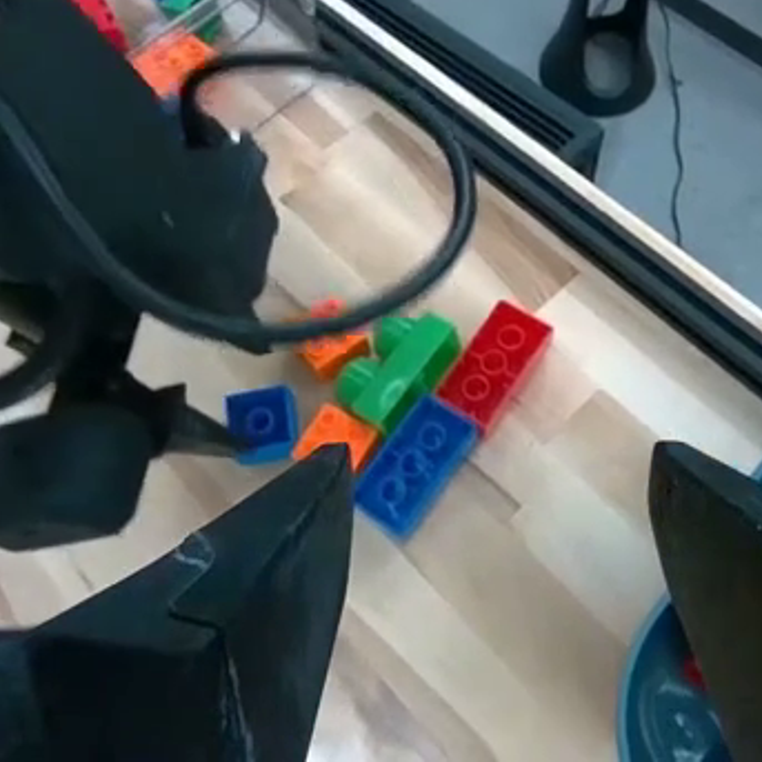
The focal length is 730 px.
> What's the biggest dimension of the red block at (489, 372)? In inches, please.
2.4
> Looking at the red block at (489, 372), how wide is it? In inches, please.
1.3
